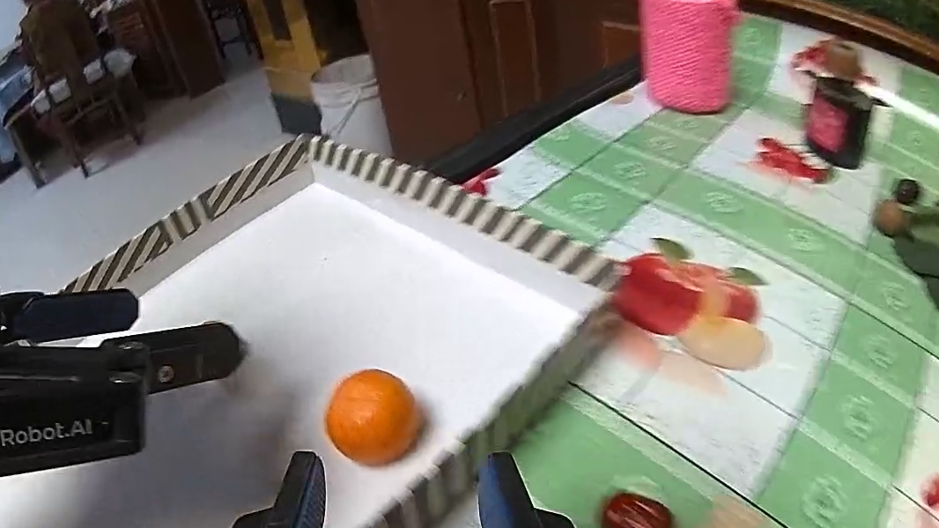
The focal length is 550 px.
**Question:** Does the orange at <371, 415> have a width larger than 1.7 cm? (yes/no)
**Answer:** yes

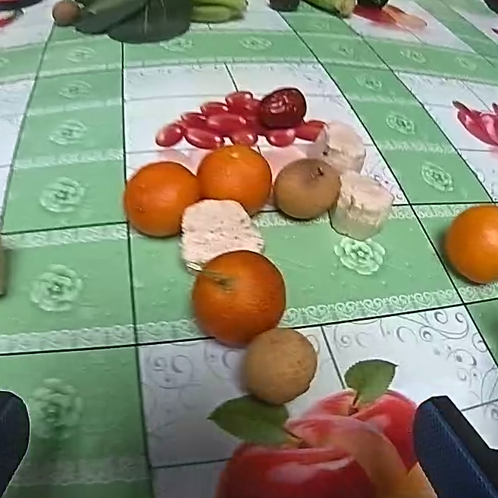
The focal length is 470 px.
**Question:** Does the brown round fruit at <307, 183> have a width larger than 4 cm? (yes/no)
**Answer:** no

